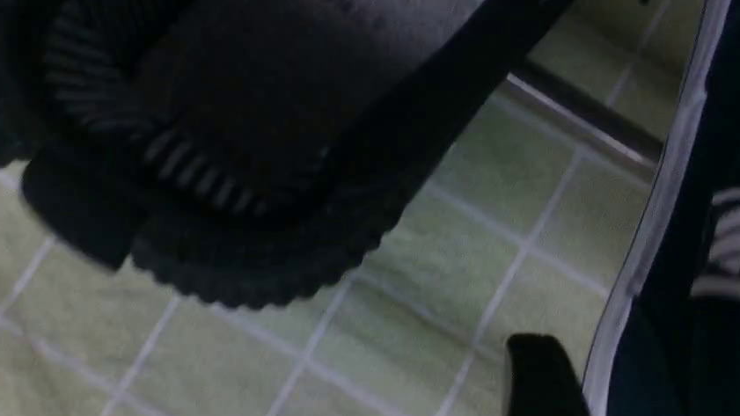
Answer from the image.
Is the spot at column 367, row 403 more than 40 cm from where the picture was taken?
A. No B. Yes
Answer:
A
Is the spot at column 287, row 376 more than 50 cm from where the picture was taken?
A. Yes B. No
Answer:
B
Is the spot at column 592, row 318 more than 70 cm from where the picture was taken?
A. Yes B. No
Answer:
B
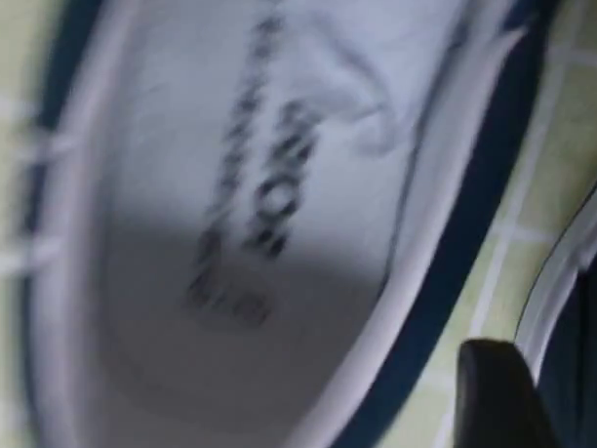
Is the spot at column 197, row 120 more than 50 cm from where the picture was taken?
A. No B. Yes
Answer:
A
Is the spot at column 474, row 280 more than 50 cm from where the picture was taken?
A. Yes B. No
Answer:
B
Is the spot at column 230, row 154 more than 8.3 cm from where the picture was taken?
A. No B. Yes
Answer:
B
